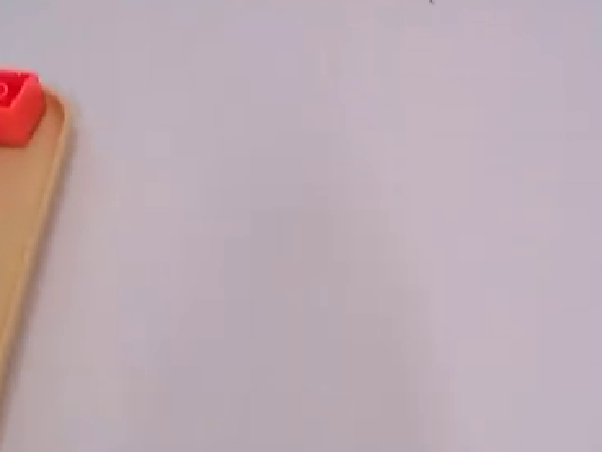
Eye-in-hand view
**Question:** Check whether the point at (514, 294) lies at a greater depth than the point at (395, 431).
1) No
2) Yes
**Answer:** 2

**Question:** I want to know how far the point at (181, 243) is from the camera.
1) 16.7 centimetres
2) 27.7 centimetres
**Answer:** 2

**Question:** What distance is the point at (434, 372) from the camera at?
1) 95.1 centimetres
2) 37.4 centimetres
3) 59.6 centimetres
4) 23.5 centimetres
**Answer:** 4

